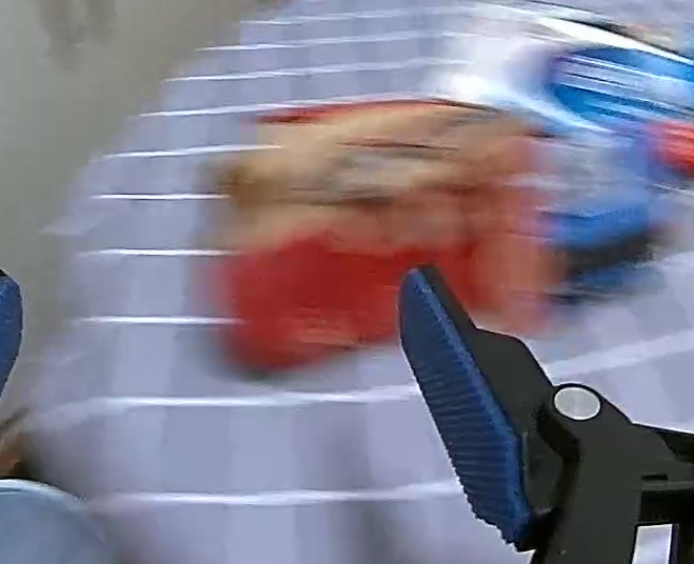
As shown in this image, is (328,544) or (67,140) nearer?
(328,544)

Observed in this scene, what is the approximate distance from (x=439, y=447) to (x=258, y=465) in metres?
0.05

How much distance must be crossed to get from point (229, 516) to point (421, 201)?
108 mm

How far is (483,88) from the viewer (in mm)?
297

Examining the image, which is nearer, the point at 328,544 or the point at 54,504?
the point at 328,544

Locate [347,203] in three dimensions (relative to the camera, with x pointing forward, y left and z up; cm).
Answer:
(19.2, 0.0, 2.3)

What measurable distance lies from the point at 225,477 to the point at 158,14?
2.940 ft

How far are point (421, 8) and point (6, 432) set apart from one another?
0.87 meters

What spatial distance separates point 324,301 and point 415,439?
0.164 feet

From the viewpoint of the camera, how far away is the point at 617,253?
20.4cm

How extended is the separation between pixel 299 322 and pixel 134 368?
58 millimetres

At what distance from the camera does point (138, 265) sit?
237 mm

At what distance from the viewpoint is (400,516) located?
171mm

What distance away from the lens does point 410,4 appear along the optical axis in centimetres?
39.4

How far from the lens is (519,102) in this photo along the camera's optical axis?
29.1cm

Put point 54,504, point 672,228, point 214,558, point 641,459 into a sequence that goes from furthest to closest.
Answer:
point 54,504, point 672,228, point 214,558, point 641,459

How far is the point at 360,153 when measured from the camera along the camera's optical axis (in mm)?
199

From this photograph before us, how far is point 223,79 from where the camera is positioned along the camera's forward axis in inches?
13.07

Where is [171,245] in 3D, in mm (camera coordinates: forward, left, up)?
(244, 67, 13)

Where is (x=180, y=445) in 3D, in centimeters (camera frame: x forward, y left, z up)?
(18.6, 4.6, -5.0)

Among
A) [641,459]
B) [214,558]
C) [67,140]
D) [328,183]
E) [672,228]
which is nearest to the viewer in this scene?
[641,459]

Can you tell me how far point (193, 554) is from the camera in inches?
6.39
